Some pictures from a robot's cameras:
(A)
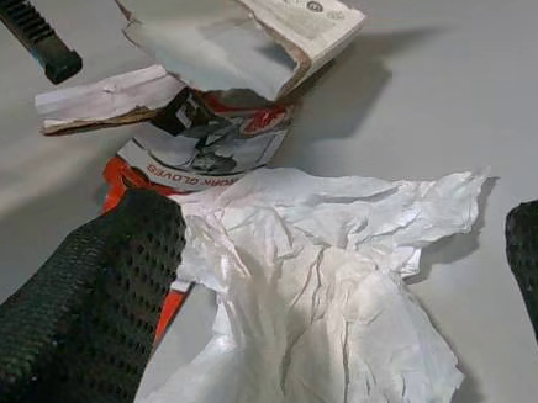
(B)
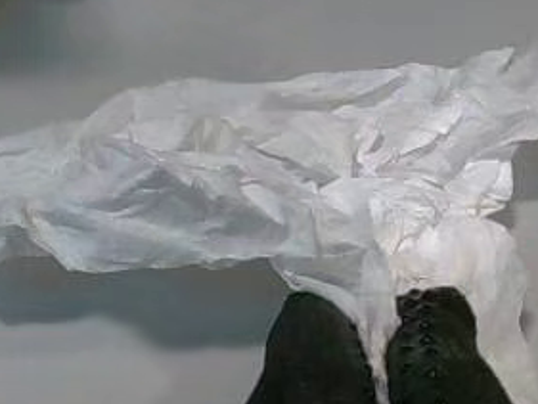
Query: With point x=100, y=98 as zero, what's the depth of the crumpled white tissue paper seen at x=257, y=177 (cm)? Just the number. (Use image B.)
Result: -3
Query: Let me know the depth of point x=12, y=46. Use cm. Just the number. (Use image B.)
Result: 16
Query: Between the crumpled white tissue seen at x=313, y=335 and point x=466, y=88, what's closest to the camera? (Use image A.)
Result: crumpled white tissue seen at x=313, y=335
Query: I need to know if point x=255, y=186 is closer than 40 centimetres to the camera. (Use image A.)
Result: Yep
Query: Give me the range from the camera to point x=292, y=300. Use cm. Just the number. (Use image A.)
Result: 14
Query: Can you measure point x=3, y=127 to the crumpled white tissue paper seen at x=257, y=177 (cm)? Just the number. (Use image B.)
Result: 5
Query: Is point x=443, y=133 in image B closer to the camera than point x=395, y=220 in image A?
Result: Yep
